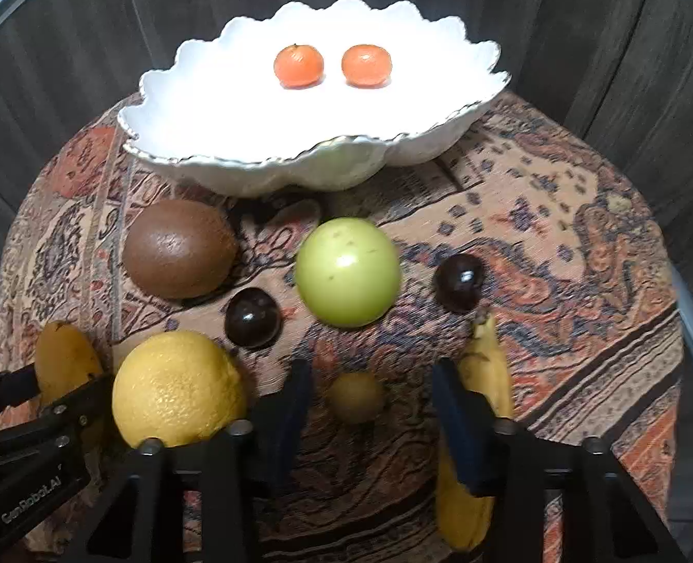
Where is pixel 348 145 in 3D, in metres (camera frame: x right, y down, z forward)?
(0.000, -0.054, 0.118)

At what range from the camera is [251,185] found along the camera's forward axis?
0.147m

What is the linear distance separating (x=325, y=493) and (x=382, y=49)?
12.42 inches

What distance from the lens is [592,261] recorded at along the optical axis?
16.0cm

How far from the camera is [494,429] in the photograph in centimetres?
7.3

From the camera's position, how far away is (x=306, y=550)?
0.103 meters

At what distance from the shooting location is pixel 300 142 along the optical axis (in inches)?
8.44

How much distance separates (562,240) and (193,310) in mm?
220

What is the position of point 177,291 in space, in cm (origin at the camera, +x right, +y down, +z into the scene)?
(-8.5, 0.5, 14.3)

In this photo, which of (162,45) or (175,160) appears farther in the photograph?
(162,45)

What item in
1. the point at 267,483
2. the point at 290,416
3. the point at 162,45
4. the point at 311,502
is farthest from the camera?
the point at 162,45

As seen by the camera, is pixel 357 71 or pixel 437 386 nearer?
pixel 437 386

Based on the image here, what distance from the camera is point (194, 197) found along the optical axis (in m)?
0.203

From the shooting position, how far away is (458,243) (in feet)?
0.567

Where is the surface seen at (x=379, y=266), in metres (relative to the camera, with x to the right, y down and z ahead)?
(0.013, -0.006, 0.128)

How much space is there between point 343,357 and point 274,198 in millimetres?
111

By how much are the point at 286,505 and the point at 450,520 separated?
2.79 inches

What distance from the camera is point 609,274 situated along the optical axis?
0.156 m

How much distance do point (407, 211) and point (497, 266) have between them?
2.45 inches

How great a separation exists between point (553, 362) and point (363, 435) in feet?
0.340

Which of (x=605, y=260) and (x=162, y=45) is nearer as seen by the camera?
(x=605, y=260)

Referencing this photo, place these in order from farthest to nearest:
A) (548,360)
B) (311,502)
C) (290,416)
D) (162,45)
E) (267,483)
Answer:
(162,45)
(548,360)
(311,502)
(290,416)
(267,483)

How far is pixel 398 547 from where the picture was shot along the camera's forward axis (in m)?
0.102
